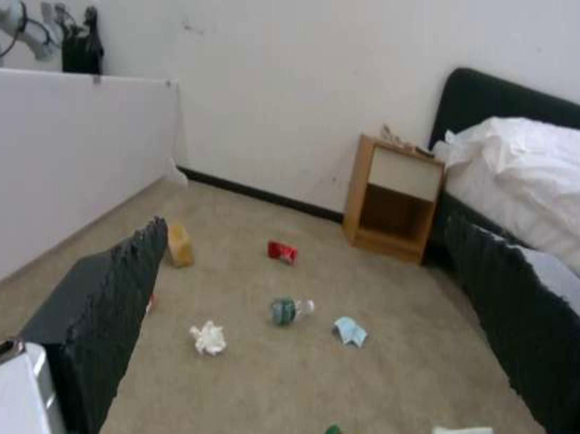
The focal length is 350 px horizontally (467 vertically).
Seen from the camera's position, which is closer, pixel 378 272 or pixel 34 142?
pixel 34 142

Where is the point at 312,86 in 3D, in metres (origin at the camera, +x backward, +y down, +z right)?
(-1.990, -0.561, 0.130)

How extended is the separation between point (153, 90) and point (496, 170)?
1534 mm

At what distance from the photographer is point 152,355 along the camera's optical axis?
32.35 inches

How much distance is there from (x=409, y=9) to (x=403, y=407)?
163.8 cm

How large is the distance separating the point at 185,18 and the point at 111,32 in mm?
421

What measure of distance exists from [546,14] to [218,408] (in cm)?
228.7

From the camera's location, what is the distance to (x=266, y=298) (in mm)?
1184

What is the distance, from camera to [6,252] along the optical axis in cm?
85.7

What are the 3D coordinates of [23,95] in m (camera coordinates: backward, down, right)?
(-0.846, -0.230, -0.668)

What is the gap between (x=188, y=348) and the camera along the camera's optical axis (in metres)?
0.88

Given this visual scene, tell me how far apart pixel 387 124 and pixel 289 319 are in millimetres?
1302

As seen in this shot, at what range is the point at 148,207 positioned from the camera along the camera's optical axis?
5.123ft

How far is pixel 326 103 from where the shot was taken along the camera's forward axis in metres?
2.01

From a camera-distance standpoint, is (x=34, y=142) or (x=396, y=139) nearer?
(x=34, y=142)

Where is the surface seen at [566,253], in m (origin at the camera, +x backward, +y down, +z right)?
(-1.073, 0.085, 0.856)

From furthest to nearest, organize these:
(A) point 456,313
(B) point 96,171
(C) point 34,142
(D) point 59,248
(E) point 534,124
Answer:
(E) point 534,124 > (A) point 456,313 > (B) point 96,171 > (D) point 59,248 > (C) point 34,142

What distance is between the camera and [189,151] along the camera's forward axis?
6.701ft

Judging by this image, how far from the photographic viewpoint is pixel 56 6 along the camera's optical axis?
136.7cm

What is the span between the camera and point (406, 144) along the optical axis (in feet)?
6.23

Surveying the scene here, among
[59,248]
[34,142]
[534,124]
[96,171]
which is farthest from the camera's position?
[534,124]

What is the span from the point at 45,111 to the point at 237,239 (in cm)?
80.7

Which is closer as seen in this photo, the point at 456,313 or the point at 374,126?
the point at 456,313
